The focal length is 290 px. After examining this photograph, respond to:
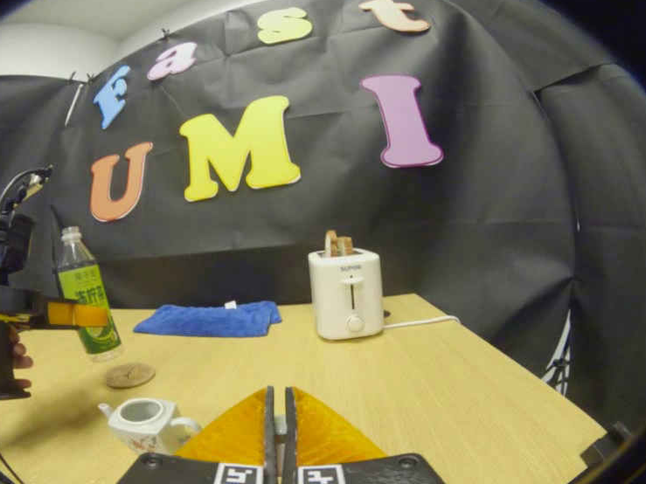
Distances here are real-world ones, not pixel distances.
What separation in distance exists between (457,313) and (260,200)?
0.661 m

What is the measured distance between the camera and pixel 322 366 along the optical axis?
39.7 cm

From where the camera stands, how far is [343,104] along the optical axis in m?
0.745

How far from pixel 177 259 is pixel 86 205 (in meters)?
0.637

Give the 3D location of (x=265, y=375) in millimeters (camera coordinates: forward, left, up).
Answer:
(373, 80, -219)

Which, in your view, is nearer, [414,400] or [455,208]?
[414,400]

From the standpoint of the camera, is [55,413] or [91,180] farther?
[91,180]

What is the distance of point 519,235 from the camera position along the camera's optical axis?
670 millimetres

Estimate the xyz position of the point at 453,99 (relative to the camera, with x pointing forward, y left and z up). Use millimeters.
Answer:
(689, -396, 490)

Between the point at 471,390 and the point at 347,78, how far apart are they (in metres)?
0.904

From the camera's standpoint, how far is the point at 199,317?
2.131ft

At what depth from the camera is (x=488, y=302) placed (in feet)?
2.311

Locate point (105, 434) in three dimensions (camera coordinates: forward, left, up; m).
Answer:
(0.173, 0.233, -0.231)

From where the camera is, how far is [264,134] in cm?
79.5

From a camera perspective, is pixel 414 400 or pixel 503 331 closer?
pixel 414 400

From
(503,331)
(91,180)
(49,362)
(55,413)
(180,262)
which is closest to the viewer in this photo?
(55,413)

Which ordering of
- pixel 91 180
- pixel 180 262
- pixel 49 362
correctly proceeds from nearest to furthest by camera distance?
1. pixel 49 362
2. pixel 180 262
3. pixel 91 180

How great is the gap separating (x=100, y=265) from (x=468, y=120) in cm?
141.4

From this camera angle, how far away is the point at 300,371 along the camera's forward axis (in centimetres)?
38.1

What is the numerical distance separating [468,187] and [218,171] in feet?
2.364

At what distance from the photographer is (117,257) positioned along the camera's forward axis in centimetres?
88.8

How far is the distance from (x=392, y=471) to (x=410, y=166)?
0.757m

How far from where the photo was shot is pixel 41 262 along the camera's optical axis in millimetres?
917
